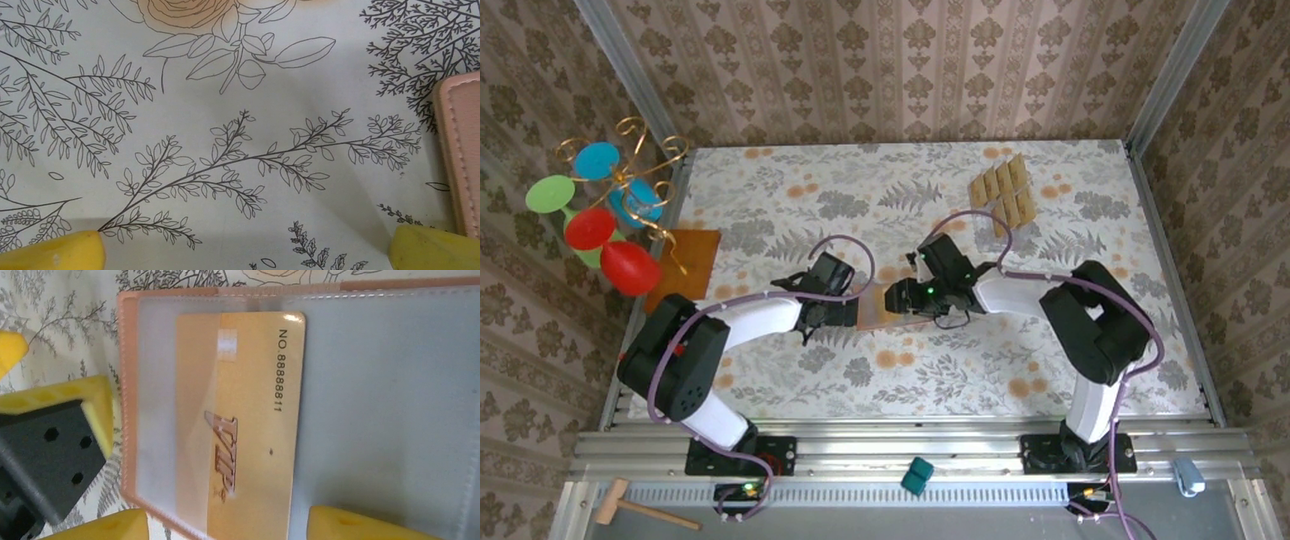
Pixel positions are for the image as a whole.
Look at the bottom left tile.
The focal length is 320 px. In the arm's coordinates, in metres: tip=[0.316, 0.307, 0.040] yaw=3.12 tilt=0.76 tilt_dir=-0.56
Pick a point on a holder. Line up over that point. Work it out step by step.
Holder: at (383, 394)
Going straight down, the gripper lands at: (265, 500)
Offset right in the picture ≈ 0.036 m
Offset up in the picture ≈ 0.038 m
Picture right, in the arm's axes = (cos(yaw), sin(yaw)) = (cos(3.12), sin(3.12)) = (-1.000, 0.022)
Picture up, in the arm's axes = (-sin(yaw), cos(yaw)) = (-0.022, -1.000)
Move = offset right × picture right + offset up × picture up = 0.036 × (-1.000, 0.022) + 0.038 × (-0.022, -1.000) = (-0.037, -0.037) m
Target = tip + move = (0.316, 0.307) + (-0.037, -0.037) = (0.279, 0.270) m
Length of the move = √((-0.037)² + (-0.037)²) = 0.052 m
Lined up before moving (within 0.02 m)? 0.052 ≥ 0.02, so no
